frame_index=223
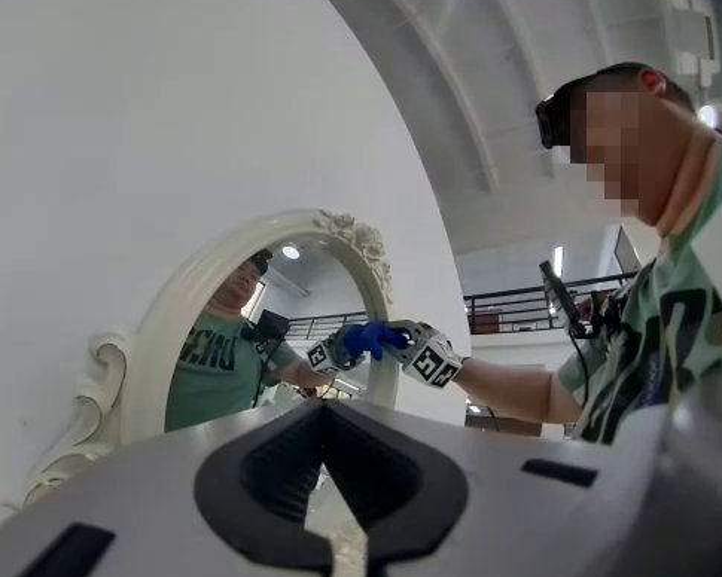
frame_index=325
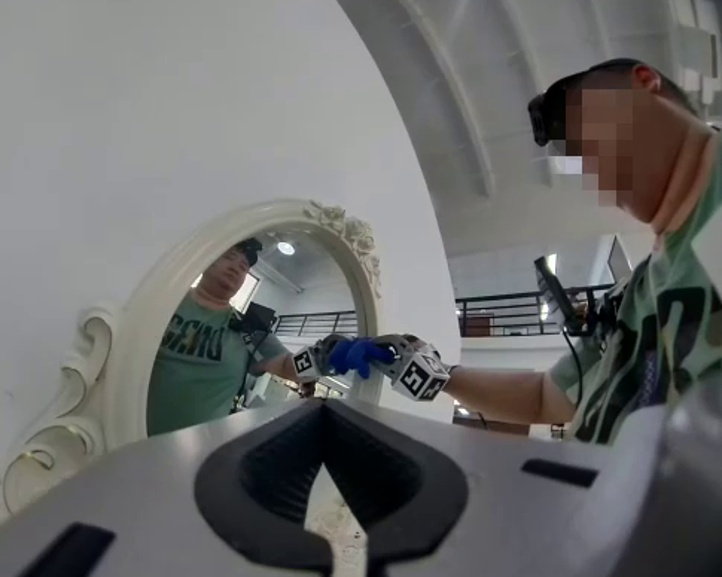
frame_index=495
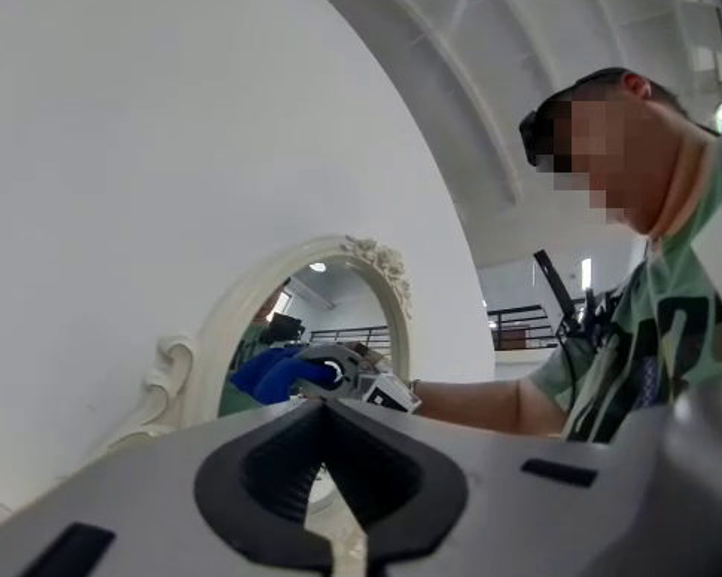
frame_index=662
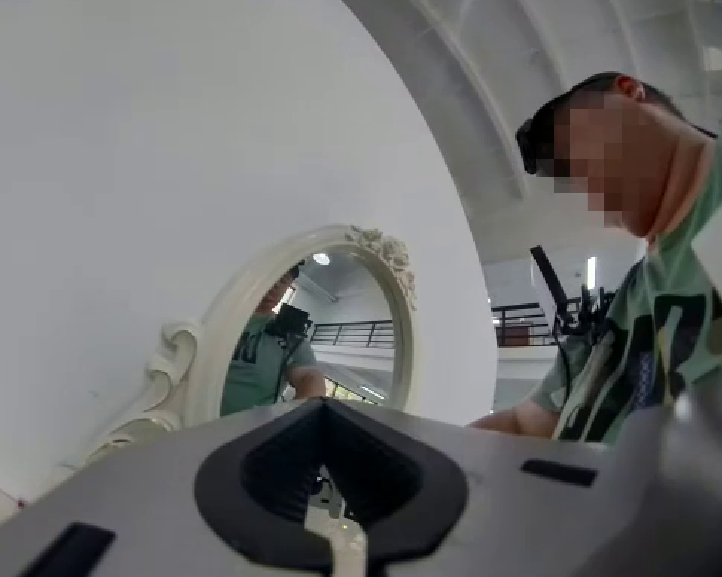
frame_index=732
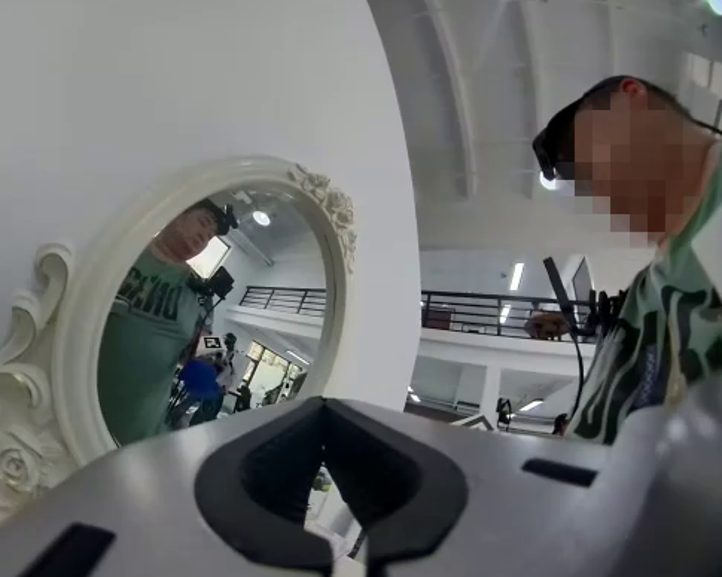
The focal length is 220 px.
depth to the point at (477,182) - 178.9 inches
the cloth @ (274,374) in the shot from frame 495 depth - 11.8 inches
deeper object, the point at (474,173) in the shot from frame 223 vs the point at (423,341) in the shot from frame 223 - the point at (474,173) in the shot from frame 223
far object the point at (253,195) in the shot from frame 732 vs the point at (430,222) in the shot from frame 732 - the point at (430,222) in the shot from frame 732
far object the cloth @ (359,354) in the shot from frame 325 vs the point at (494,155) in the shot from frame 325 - the point at (494,155) in the shot from frame 325
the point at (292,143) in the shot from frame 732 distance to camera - 15.9 inches
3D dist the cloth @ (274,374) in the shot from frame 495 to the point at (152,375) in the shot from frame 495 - 6.7 inches
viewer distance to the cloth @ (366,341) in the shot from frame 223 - 20.3 inches
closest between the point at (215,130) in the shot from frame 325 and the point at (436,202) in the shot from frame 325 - the point at (215,130) in the shot from frame 325
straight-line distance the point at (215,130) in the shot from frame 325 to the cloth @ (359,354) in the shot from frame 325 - 21.1 inches
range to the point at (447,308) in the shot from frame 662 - 36.1 inches
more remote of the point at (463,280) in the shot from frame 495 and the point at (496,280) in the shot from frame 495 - the point at (496,280) in the shot from frame 495
